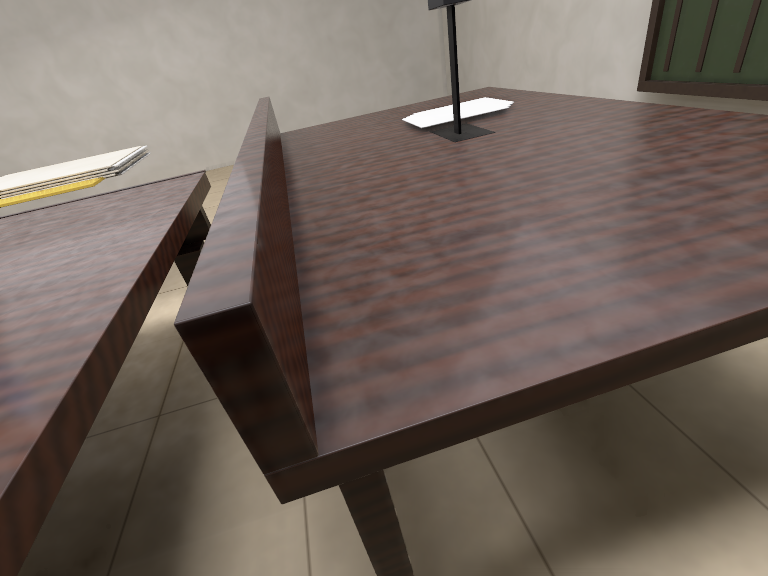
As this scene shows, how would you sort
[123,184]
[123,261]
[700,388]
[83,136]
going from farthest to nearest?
[123,184], [83,136], [700,388], [123,261]

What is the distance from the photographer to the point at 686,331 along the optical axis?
0.385 metres

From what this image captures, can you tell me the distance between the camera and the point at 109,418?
60.25 inches

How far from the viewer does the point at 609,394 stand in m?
1.237

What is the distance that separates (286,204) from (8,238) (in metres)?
0.925

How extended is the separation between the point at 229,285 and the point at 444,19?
19.714 ft

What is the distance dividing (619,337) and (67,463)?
0.635m

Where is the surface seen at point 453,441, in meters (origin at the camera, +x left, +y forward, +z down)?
(-0.068, 0.373, 0.151)

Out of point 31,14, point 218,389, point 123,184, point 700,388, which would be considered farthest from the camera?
point 123,184

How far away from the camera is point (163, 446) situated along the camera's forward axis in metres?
1.365

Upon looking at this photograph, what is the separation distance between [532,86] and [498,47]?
741mm

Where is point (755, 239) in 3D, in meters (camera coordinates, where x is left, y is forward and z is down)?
(-0.486, 0.496, -0.064)

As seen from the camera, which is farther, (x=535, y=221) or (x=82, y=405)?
(x=535, y=221)

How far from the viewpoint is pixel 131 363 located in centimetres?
181.7

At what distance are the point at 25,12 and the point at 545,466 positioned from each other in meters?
6.308

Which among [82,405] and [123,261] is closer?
[82,405]

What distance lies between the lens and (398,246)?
650 millimetres

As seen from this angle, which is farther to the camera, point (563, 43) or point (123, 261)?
point (563, 43)

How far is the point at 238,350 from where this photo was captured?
25.9 cm

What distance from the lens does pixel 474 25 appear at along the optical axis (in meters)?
4.356

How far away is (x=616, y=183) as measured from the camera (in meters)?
0.717

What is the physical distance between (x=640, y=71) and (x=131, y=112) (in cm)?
539.3

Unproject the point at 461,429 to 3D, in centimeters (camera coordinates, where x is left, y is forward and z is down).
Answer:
(-7.5, 36.6, 13.7)
